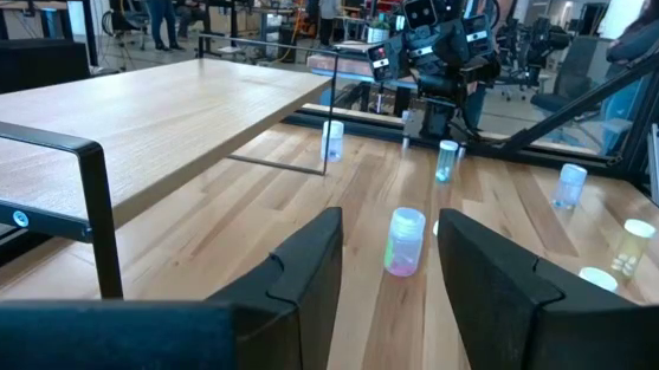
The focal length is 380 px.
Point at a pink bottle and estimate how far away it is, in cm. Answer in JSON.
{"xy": [404, 239], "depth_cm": 36.0}
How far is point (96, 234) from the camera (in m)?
0.147
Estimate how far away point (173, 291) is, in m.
0.325
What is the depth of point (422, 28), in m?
0.579
